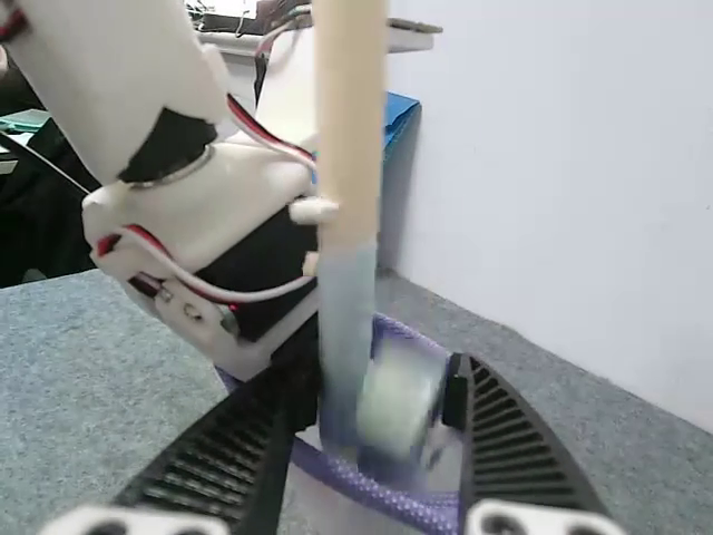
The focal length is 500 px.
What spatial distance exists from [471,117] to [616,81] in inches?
5.72

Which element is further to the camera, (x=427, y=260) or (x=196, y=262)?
(x=427, y=260)

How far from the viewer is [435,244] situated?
59.8cm

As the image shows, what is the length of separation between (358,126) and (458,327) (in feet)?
1.479

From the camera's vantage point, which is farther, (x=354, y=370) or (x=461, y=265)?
(x=461, y=265)

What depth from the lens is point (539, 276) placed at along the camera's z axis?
1.659ft

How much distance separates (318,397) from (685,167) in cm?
39.2

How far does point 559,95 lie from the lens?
456mm

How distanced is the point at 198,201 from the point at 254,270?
23 mm

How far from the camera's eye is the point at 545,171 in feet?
1.571

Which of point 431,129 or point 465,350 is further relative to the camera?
point 431,129

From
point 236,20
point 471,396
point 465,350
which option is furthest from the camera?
point 236,20

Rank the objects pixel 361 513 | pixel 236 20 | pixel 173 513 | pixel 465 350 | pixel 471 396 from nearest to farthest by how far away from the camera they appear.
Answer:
pixel 173 513 < pixel 471 396 < pixel 361 513 < pixel 465 350 < pixel 236 20

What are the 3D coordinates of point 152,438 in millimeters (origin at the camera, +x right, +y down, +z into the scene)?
(-152, 119, 353)

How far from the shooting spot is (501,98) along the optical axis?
1.630ft

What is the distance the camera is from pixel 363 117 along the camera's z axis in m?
0.092

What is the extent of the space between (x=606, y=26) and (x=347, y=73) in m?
0.421

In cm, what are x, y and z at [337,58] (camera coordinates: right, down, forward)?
(-0.5, -3.5, 8.4)

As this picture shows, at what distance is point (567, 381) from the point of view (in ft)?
1.488

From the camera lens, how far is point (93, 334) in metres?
0.458

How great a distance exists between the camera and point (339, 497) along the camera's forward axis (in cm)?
13.4

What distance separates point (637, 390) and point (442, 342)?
0.179 metres

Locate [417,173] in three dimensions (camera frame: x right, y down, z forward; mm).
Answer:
(58, -112, 595)
